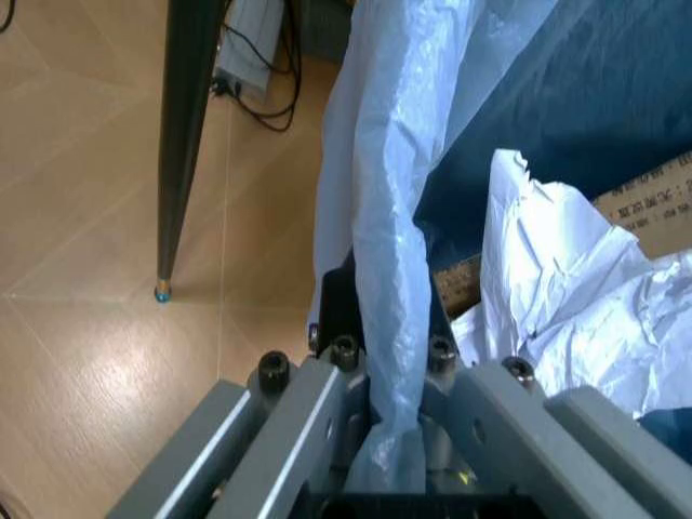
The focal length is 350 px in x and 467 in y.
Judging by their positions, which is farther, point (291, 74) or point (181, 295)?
point (291, 74)

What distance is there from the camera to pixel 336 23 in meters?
1.02

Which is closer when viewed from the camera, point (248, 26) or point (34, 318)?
point (34, 318)

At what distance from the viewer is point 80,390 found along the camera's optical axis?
0.66 meters

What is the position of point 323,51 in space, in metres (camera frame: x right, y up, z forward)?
(-0.062, 0.479, 1.064)

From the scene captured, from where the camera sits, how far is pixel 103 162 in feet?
2.51

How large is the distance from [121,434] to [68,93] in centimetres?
56.9

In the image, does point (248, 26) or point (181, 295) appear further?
point (248, 26)

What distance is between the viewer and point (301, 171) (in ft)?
3.12

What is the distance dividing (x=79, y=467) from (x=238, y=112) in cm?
67.5

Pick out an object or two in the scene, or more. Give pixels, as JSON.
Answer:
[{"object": "light-blue bag", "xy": [394, 174]}]

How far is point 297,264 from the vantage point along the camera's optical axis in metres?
0.89

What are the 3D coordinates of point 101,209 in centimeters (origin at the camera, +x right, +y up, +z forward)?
(-52.0, 8.4, 74.3)

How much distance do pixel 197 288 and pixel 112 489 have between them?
322 millimetres

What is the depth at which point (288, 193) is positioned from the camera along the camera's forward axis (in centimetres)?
92.3

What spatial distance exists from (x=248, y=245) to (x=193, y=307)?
16.5 centimetres

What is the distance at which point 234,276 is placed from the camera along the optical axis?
32.37 inches

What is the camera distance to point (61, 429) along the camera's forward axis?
636 mm
